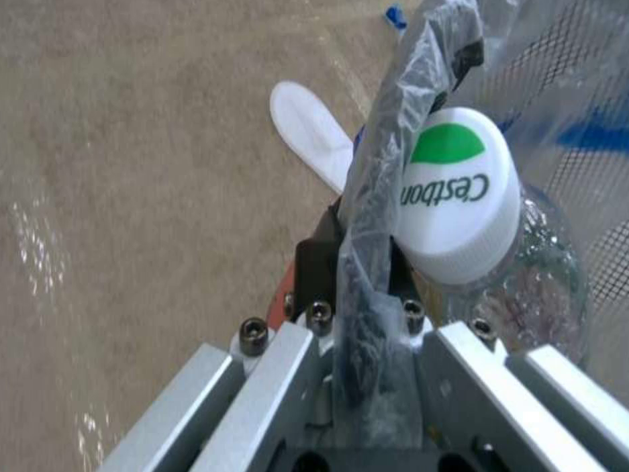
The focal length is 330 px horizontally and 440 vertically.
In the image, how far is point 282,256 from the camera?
47.8cm

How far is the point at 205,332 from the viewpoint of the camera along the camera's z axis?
40.5cm

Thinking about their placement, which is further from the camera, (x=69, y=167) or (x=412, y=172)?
(x=69, y=167)

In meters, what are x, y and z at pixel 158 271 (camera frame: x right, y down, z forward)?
(-0.199, 0.034, 0.413)

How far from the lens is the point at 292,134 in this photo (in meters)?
0.563

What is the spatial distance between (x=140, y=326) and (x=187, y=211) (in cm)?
13.1

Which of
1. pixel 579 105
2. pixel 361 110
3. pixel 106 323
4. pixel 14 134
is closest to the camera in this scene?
pixel 579 105

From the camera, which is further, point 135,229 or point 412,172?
point 135,229

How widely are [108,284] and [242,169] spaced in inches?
8.56

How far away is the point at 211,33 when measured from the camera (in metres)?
0.597

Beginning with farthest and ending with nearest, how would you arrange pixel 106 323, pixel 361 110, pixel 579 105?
1. pixel 361 110
2. pixel 106 323
3. pixel 579 105

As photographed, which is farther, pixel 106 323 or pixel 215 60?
pixel 215 60

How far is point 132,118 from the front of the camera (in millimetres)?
480

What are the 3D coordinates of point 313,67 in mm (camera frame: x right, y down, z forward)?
(-1, -254, 654)

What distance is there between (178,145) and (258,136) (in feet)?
0.414

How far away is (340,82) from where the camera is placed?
0.663m

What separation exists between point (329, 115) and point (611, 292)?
0.492 meters

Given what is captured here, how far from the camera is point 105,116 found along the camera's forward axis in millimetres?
467

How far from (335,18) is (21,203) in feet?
2.081

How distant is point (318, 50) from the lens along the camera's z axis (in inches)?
26.71

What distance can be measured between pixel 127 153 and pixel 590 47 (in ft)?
1.635

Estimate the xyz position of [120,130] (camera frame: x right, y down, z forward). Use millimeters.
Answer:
(-280, -114, 467)

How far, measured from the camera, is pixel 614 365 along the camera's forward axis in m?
0.174
